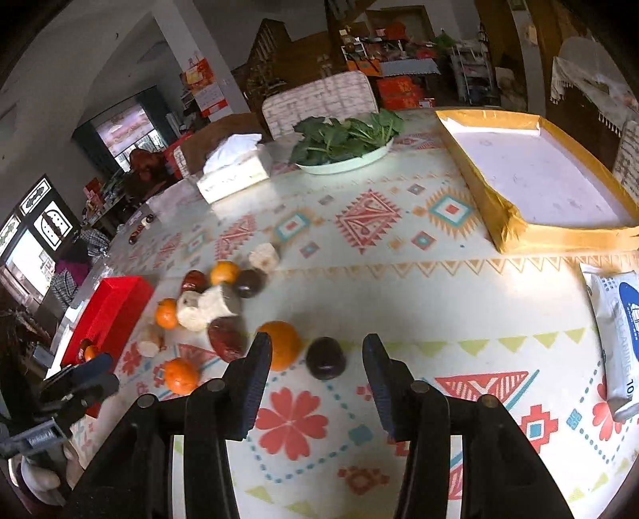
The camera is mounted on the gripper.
Prompt: The surface at [304, 257] or the surface at [361, 401]: which one is farther away from the camera?
[A] the surface at [304, 257] [B] the surface at [361, 401]
Response: [A]

Prompt: Could you check which is nearer to the camera, the surface at [139, 190] or the surface at [494, 385]?
[A] the surface at [494, 385] [B] the surface at [139, 190]
Response: [A]

Prompt: Would you say the surface at [372, 278] is behind the surface at [245, 89], depth-wise, from the camera's view?
[A] No [B] Yes
Response: [A]

Prompt: What is the Euclidean distance between the surface at [361, 401] and the surface at [139, 190]?
[A] 3950 millimeters [B] 2060 millimeters
Response: [A]

Prompt: Give the depth of the surface at [304, 248] relative to the camera.
[A] 979 millimeters [B] 499 millimeters [C] 254 millimeters [D] 130 millimeters
Response: [C]

